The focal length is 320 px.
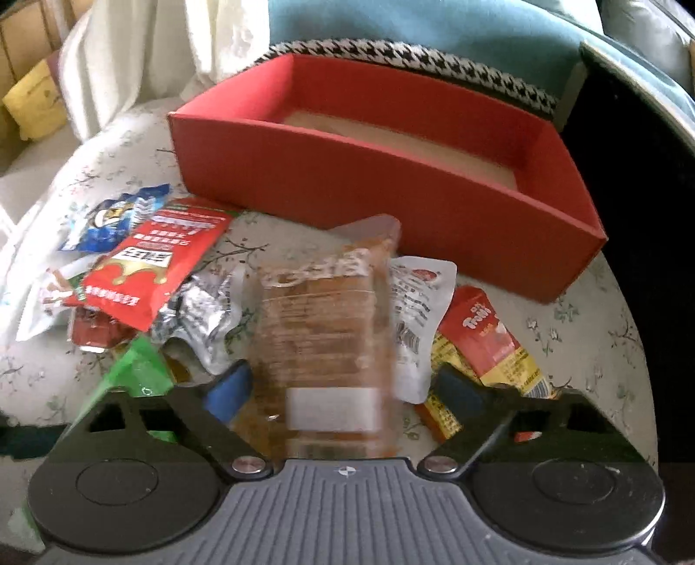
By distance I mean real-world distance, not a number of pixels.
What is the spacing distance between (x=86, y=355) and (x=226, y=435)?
0.162m

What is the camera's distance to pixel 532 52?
22.9 centimetres

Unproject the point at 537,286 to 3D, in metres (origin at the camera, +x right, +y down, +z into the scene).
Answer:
(0.123, -0.004, 0.183)

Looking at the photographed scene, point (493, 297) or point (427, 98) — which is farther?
point (427, 98)

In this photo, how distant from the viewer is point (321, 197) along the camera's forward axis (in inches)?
7.35

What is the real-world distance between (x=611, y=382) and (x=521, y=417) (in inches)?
6.62

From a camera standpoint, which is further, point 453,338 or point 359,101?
point 359,101

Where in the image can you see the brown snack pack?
(325, 330)

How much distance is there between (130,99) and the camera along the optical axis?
310 millimetres

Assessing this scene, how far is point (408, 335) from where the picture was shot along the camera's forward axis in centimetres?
15.8

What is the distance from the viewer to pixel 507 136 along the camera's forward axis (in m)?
0.267

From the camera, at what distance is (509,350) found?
0.510 ft

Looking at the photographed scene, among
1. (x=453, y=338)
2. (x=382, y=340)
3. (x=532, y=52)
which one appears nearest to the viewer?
(x=382, y=340)

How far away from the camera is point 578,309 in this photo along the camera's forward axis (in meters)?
0.194

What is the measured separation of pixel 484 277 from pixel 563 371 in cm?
8.2

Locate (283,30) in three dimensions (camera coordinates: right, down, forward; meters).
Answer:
(-0.065, -0.268, 0.246)

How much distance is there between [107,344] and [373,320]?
0.479ft

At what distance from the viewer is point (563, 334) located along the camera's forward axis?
0.182 m
